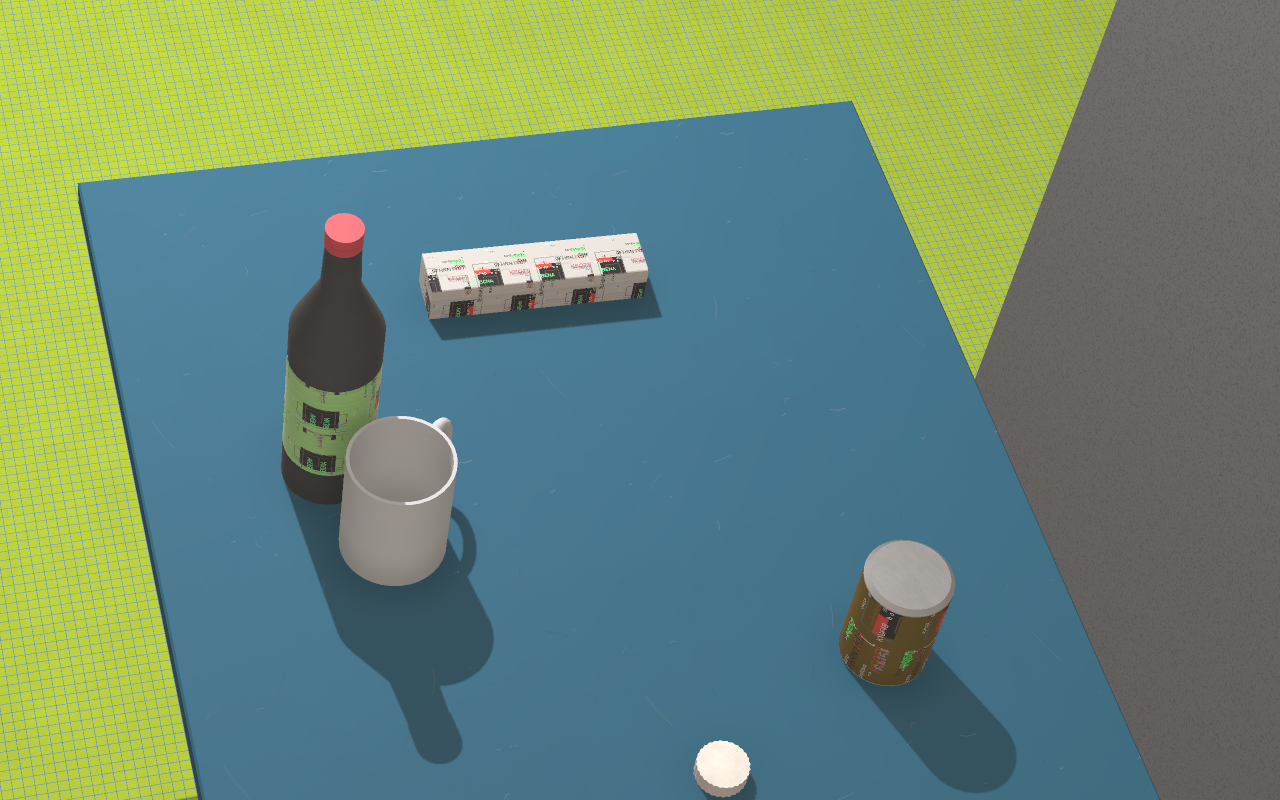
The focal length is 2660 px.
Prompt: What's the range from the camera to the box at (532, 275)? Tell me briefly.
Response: Close to 234 centimetres.

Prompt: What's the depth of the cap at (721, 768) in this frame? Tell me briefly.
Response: Maybe 208 centimetres.

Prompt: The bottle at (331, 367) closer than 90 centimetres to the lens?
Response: no

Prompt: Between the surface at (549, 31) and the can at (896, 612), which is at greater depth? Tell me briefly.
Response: the surface at (549, 31)

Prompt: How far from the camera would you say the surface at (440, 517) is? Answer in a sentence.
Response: I'd say 212 centimetres.

